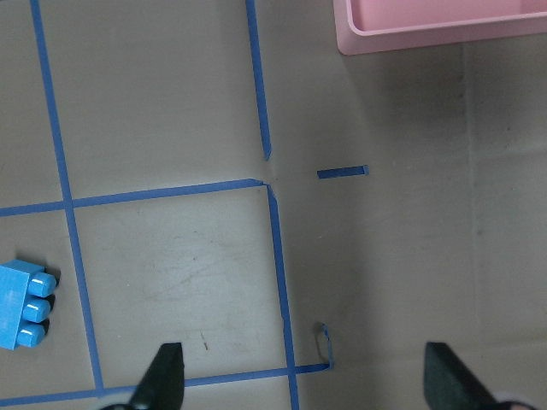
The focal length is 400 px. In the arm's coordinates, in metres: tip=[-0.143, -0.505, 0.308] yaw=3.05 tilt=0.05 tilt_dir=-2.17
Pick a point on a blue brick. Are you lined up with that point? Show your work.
Blue brick: at (26, 284)
Spot straight below the gripper: (281, 236)
Error right in the picture ~ -0.293 m
Error up in the picture ~ -0.044 m
Picture right, in the arm's axes = (cos(yaw), sin(yaw)) = (cos(3.05), sin(3.05)) = (-0.996, 0.091)
Picture up, in the arm's axes = (-sin(yaw), cos(yaw)) = (-0.091, -0.996)
Move = error right * picture right + error up * picture up = -0.293 * (-0.996, 0.091) + (-0.044) * (-0.091, -0.996) = (0.296, 0.017) m
Goal = tip + move = (-0.143, -0.505) + (0.296, 0.017) = (0.153, -0.488) m
Length of the move = sqrt(0.296**2 + 0.017**2) = 0.296 m
Lined up (within 0.02 m)? 0.296 >= 0.02, so no
